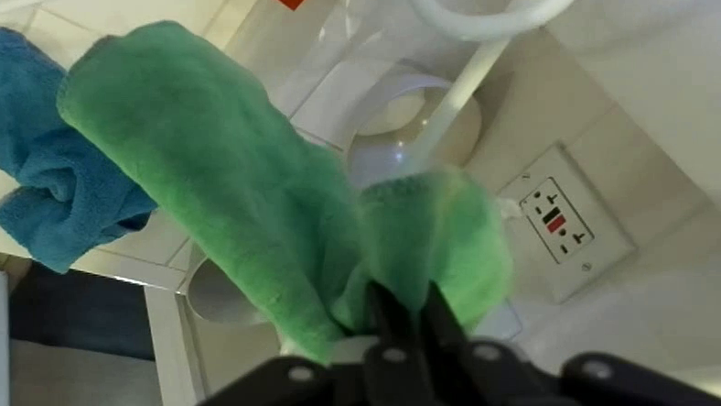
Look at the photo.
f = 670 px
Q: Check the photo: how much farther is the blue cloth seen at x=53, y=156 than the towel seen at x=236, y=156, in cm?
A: Approx. 32.7 centimeters
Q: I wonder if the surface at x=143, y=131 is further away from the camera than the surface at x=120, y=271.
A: No
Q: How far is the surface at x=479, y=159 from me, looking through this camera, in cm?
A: Approx. 65.1 centimeters
